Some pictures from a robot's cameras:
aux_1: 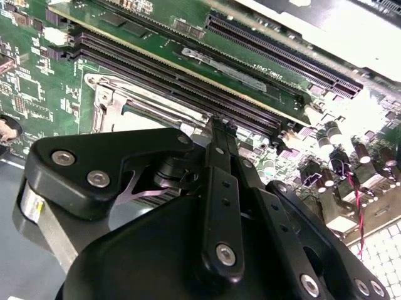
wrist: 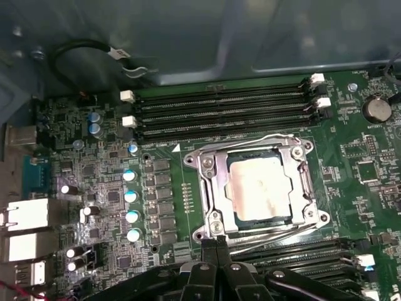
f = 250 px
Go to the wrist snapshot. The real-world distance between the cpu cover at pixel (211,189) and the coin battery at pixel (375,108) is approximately 0.152 m.
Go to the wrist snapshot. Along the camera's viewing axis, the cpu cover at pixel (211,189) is 0.181 m out.
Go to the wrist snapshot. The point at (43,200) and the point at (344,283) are 0.205 m apart.
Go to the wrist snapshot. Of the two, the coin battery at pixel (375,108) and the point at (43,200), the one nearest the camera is the point at (43,200).
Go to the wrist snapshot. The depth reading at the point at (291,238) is 0.180 m.
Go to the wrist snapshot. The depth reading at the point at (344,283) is 0.170 m.
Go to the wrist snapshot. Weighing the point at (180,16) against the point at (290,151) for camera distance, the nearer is the point at (180,16).
